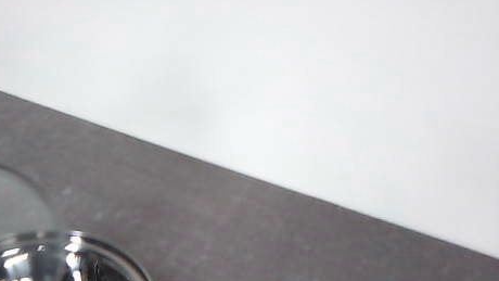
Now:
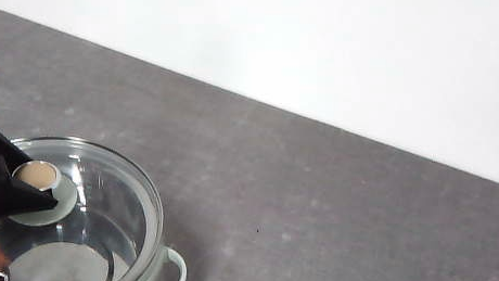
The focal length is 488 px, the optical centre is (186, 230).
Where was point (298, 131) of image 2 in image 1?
[296, 208]
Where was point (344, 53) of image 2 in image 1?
[338, 134]
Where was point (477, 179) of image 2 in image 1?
[478, 255]
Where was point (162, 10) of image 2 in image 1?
[159, 93]
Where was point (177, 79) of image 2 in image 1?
[174, 157]
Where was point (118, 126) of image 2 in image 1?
[116, 205]
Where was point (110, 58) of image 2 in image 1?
[107, 137]
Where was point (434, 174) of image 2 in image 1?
[434, 250]
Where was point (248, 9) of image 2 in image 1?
[243, 93]
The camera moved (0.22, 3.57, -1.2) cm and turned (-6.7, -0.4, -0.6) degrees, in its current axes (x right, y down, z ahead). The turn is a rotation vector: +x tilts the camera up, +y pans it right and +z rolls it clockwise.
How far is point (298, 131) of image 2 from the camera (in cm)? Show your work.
Match in image 1: (296, 208)
Lens distortion: small
Corrected for the turn = (296, 208) rotated by (6.7, 0.4, 0.6) degrees = (301, 151)
Disparity in y = 151 − 131 = 20 px
Pixels from centre = 151 − 230 = -79 px
Depth = (focal length × move down − pixels from centre × move ahead) / disparity = (488 × 3.57 − (-79) × (-1.2)) / 20 = (1742.16 − 94.8) / 20 = 1647.36 / 20 = 82.4 cm
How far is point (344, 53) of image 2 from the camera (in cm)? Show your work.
Match in image 1: (338, 134)
Lens distortion: small
Corrected for the turn = (338, 134) rotated by (6.7, 0.4, 0.6) degrees = (348, 74)
Disparity in y = 74 − 53 = 21 px
Pixels from centre = 74 − 230 = -156 px
Depth = (focal length × move down − pixels from centre × move ahead) / disparity = (488 × 3.57 − (-156) × (-1.2)) / 21 = (1742.16 − 187.2) / 21 = 1554.96 / 21 = 74.0 cm
